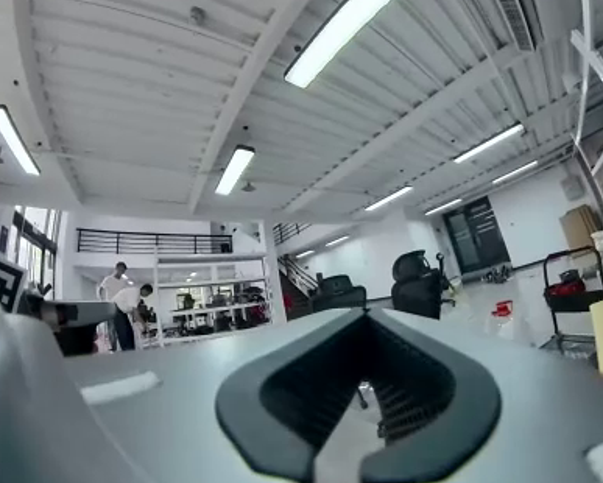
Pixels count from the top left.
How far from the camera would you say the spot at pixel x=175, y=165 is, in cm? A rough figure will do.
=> approximately 309 cm
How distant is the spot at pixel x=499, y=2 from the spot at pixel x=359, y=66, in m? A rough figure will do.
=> approximately 1.31 m
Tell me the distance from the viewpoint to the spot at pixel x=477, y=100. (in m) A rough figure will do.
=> approximately 2.04 m
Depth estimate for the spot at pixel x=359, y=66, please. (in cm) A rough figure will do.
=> approximately 170 cm
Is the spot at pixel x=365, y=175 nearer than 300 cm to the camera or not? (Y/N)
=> N
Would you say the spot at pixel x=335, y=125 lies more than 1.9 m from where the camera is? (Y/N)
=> Y
